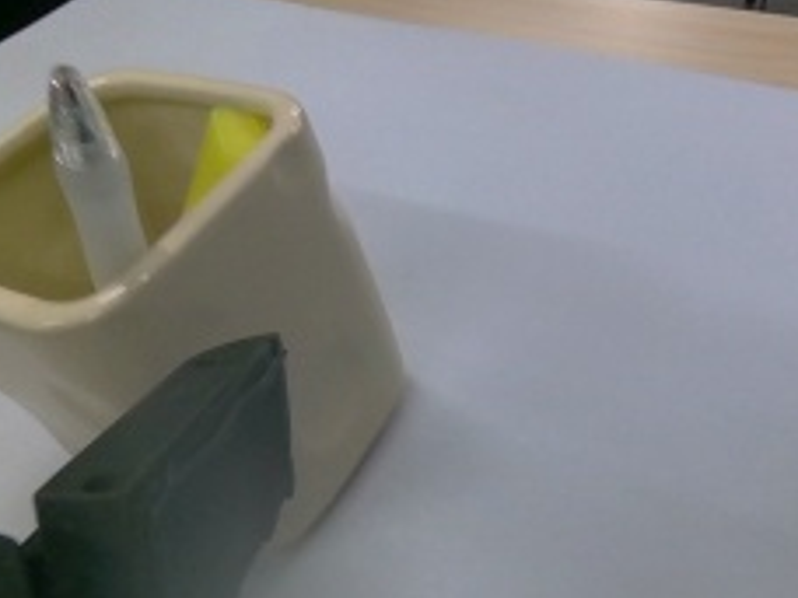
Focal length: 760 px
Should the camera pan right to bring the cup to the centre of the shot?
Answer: no
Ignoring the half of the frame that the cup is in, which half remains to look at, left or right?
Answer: right
